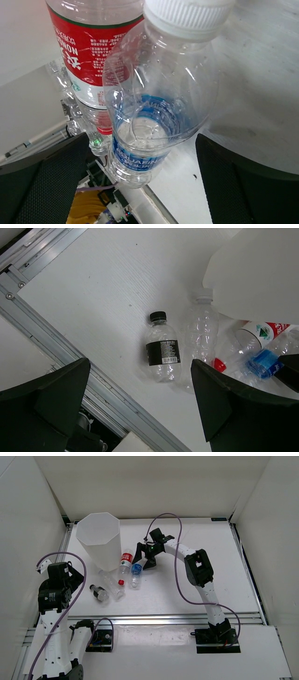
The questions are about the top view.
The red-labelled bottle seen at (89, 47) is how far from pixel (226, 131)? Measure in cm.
10.7
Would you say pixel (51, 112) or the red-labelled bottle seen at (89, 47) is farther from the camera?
pixel (51, 112)
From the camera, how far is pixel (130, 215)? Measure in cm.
104.4
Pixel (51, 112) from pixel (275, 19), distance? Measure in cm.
85.7
